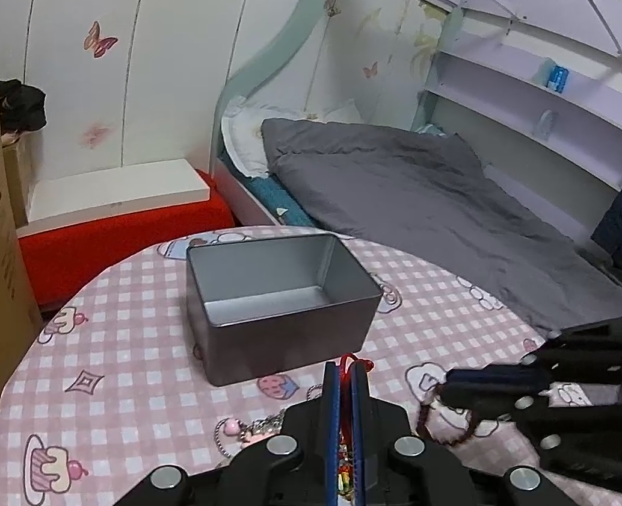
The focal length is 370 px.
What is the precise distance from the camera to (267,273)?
34.7 centimetres

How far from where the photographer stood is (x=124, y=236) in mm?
1062

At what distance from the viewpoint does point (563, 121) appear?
129.0cm

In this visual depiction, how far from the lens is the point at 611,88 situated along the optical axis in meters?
1.080

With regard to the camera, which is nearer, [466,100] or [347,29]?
[347,29]

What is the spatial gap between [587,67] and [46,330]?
1.918 meters

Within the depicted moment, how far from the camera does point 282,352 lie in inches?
10.78

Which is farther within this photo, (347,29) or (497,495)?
(347,29)

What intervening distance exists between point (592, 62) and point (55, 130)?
2165 millimetres

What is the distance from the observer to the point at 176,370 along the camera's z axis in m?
0.268

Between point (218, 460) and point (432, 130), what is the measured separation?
6.593 feet

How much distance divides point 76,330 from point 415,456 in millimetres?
307

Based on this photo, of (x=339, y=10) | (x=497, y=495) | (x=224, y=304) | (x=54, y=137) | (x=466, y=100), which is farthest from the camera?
(x=466, y=100)

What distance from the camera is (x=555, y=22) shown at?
120.4cm

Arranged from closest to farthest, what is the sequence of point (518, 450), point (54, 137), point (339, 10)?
point (518, 450), point (54, 137), point (339, 10)

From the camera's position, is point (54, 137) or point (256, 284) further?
point (54, 137)

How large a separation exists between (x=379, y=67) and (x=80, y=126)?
53.11 inches

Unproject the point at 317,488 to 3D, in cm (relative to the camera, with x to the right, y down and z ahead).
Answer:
(0.0, 5.0, 6.8)

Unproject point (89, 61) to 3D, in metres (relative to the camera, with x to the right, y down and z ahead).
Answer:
(-0.768, -0.662, 0.987)

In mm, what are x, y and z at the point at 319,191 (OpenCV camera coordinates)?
(23, -181, 1095)

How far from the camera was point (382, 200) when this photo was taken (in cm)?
111.8

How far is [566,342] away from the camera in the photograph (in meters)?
0.170

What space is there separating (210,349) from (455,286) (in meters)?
0.325
